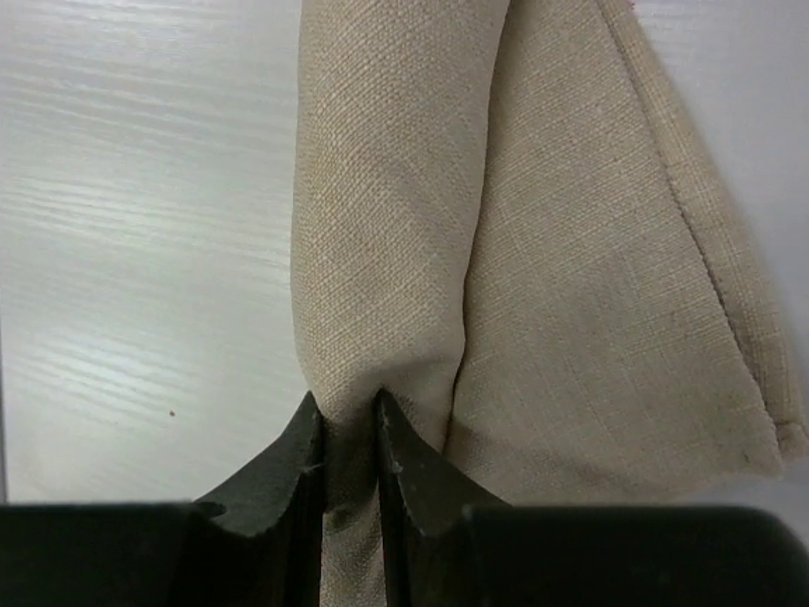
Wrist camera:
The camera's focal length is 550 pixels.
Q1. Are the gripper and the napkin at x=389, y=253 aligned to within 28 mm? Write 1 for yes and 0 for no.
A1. 0

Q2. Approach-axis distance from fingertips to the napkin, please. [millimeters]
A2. 13

